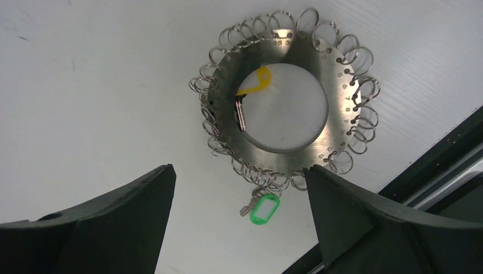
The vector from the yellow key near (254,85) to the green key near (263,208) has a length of 14.1 centimeters.
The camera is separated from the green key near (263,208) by 28.4 centimeters.
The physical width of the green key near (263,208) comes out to 2.3 centimeters.
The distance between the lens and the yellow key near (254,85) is 23.0 centimeters.
